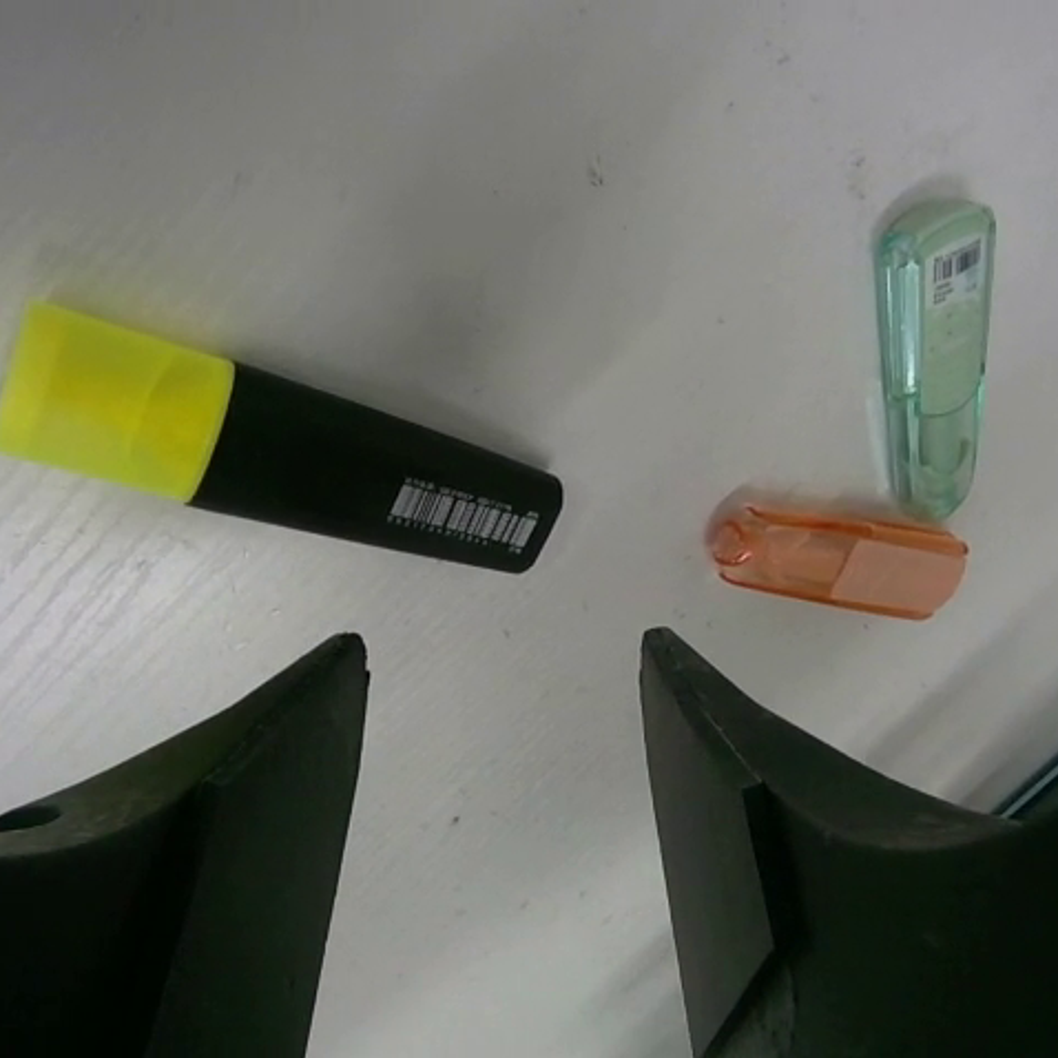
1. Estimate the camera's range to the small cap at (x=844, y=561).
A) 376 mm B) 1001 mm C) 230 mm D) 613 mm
C
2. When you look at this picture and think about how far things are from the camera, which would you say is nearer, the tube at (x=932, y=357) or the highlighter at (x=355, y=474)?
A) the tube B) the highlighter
B
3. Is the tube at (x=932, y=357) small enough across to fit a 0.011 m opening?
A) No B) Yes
A
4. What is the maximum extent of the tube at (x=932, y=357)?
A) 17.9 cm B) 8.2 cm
B
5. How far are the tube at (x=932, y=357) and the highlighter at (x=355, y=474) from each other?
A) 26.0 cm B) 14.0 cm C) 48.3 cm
B
